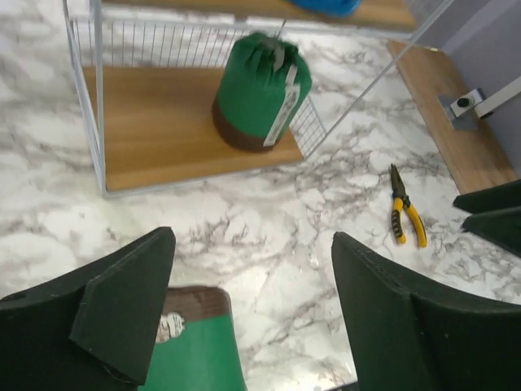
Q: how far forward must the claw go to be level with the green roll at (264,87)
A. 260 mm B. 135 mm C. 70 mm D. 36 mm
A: A
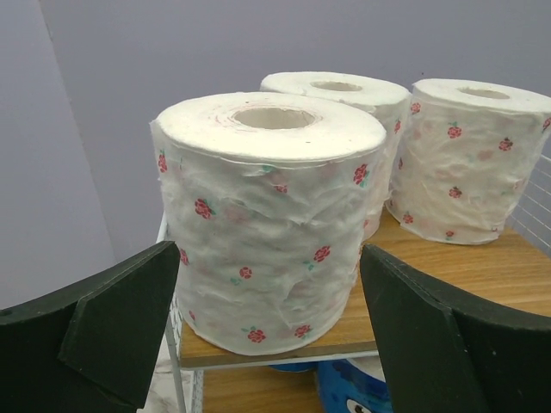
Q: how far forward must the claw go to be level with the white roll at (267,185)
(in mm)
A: 10 mm
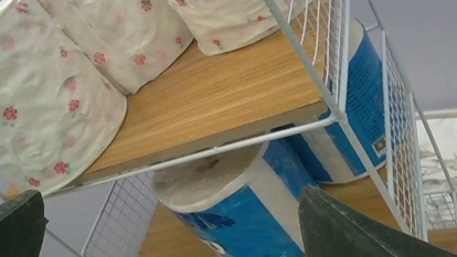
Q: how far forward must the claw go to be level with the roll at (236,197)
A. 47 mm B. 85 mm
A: B
